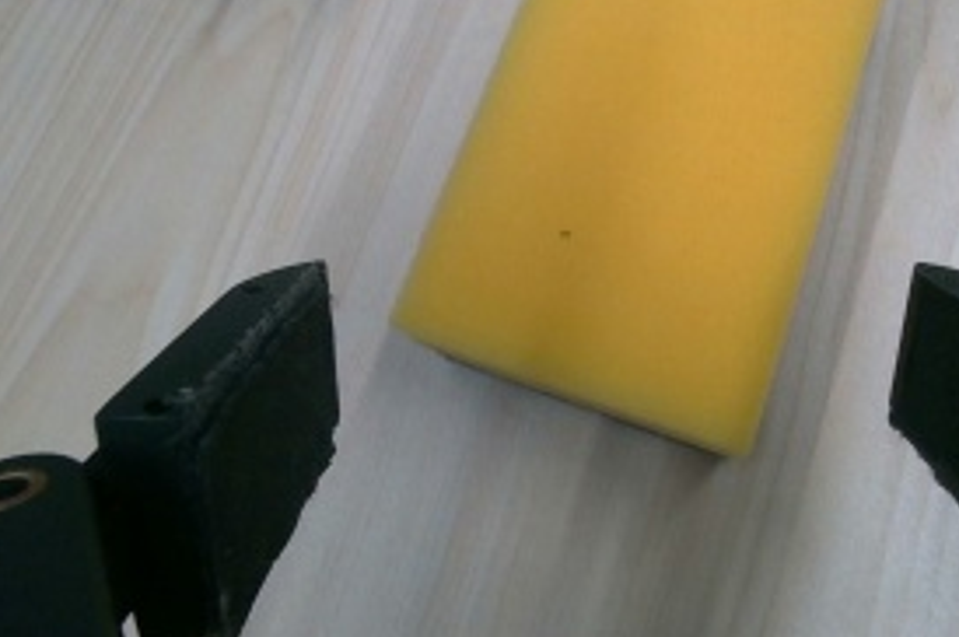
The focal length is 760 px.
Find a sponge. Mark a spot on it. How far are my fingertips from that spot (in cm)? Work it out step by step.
Where the fingertips would meet: at (614, 309), depth ≈ 11.4 cm
Sponge: at (666, 138), depth ≈ 14.5 cm
Ahead = object depth - fingertip depth = 14.5 - 11.4 = 3.1 cm
Right of the fingertips ≈ 1.3 cm
Down from the fingertips ≈ -3.1 cm
Distance = √(ahead² + right² + down²) = √(3.1² + 1.3² + (-3.1)²) = 4.6 cm
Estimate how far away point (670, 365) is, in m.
0.133
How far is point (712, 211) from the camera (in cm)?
13.9
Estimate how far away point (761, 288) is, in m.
0.135
